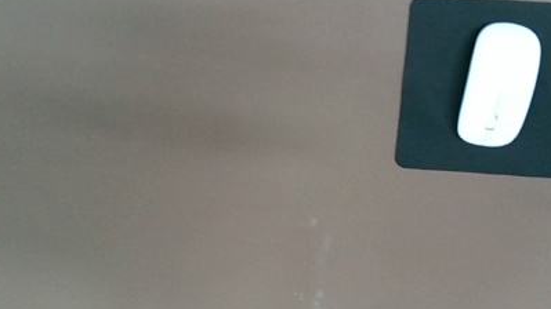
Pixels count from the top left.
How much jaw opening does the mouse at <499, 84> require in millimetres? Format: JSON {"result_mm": 60}
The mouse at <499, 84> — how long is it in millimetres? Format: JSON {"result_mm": 111}
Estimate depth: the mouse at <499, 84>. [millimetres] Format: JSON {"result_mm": 465}
